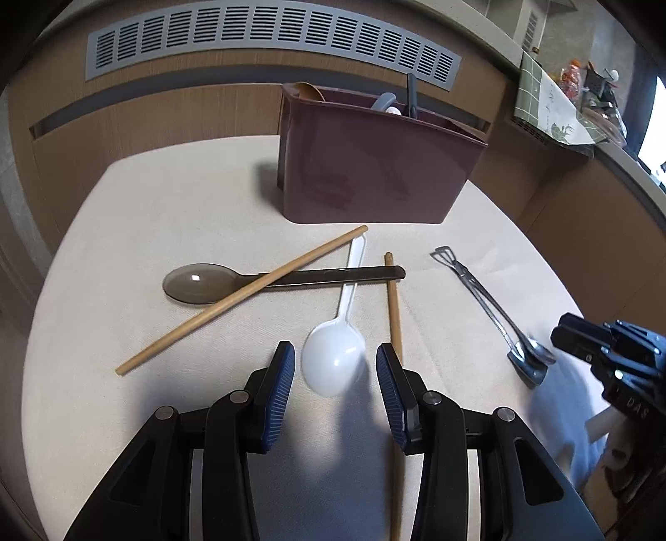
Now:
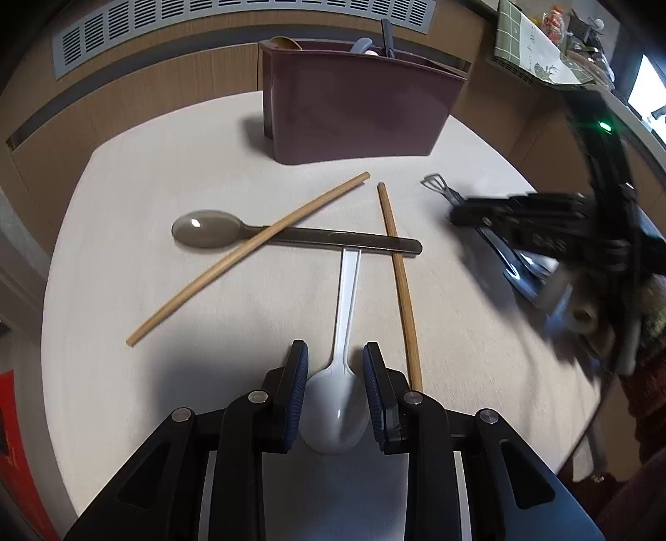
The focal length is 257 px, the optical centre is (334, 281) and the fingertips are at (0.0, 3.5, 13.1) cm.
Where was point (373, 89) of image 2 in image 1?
[392, 151]
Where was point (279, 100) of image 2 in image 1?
[293, 153]
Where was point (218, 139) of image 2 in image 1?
[229, 182]
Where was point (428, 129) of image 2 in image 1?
[443, 195]
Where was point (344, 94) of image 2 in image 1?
[361, 153]
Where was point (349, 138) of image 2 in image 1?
[361, 200]
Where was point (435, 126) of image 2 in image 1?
[450, 192]
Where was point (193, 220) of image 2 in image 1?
[185, 274]
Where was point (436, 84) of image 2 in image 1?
[456, 148]
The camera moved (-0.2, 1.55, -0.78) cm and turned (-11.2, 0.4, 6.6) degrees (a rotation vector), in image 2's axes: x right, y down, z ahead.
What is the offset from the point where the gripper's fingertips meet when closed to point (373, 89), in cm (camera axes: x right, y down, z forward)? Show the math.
In image 1: (392, 151)
Lens distortion: too large to triangulate
Estimated depth: about 16.0 cm
Right of the camera: about 3.1 cm
Down from the camera: about -15.2 cm
Offset = (right, down, depth) - fingertips = (3.1, -15.2, 16.0) - (0.0, 3.5, 13.1) = (3.1, -18.7, 2.9) cm
Would closing now pinch that exact spot? no
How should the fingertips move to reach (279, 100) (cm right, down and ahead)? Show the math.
In image 1: (293, 153)
Lens distortion: too large to triangulate
Estimated depth: about 15.3 cm
Right of the camera: about -4.1 cm
Down from the camera: about -13.4 cm
Offset = (right, down, depth) - fingertips = (-4.1, -13.4, 15.3) - (0.0, 3.5, 13.1) = (-4.1, -16.9, 2.2) cm
Would closing now pinch that exact spot? no
